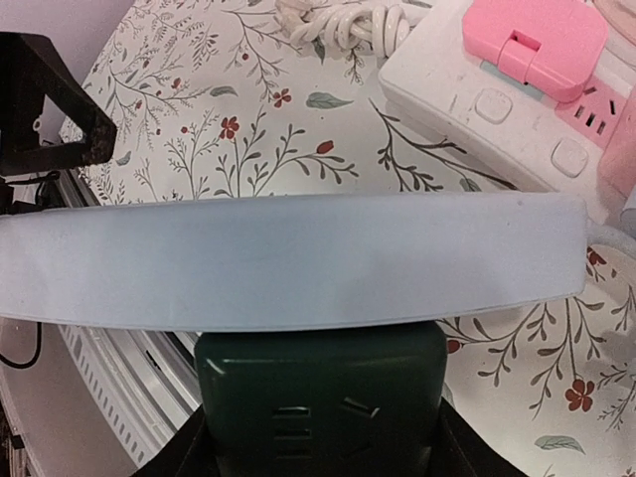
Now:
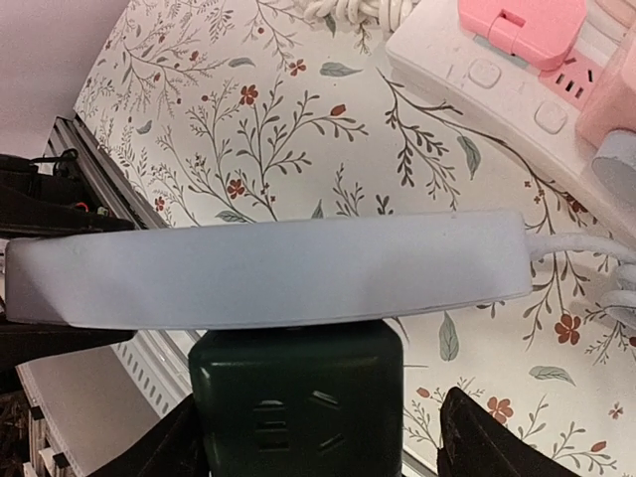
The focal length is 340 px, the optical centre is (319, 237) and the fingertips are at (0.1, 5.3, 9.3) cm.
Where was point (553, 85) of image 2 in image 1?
[571, 120]
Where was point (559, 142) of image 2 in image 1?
[580, 187]
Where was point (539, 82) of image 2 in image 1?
[555, 116]
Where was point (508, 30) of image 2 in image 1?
[521, 54]
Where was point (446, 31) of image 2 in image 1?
[449, 57]
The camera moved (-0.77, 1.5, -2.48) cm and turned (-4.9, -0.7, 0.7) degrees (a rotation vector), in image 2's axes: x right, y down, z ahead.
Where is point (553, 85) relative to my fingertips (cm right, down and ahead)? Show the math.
In image 1: (571, 120)
Lens distortion: too large to triangulate
Estimated depth ≈ 13.5 cm
Right of the camera ≈ 12.1 cm
Down from the camera ≈ -7.8 cm
From the fingertips = (right, down, depth) − fingertips = (12.1, -7.8, 13.5) − (0.1, 5.3, 9.3) = (12.0, -13.1, 4.2) cm
If I closed now, would that point be between the fingertips? no
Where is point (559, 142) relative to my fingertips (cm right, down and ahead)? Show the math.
In image 1: (580, 187)
Lens distortion: significant, but it mostly cancels in the depth
Corrected for the turn = (580, 187) rotated by (4.9, 0.7, -0.7) degrees = (590, 153)
Disparity in x = 590 − 559 = 31 px
Pixels from centre = 590 − 319 = 271 px
Depth = (focal length × move right − pixels from centre × move ahead) ÷ disparity = (340 × (-0.77) − 271 × (-2.48)) ÷ 31 = (-261.8 − (-672.08)) ÷ 31 = 410.28 ÷ 31 = 13.2 cm
Right of the camera ≈ 11.7 cm
Down from the camera ≈ -4.6 cm
From the fingertips = (right, down, depth) − fingertips = (11.7, -4.6, 13.2) − (0.1, 5.3, 9.3) = (11.6, -9.9, 3.9) cm
If I closed now, would that point be between the fingertips? no
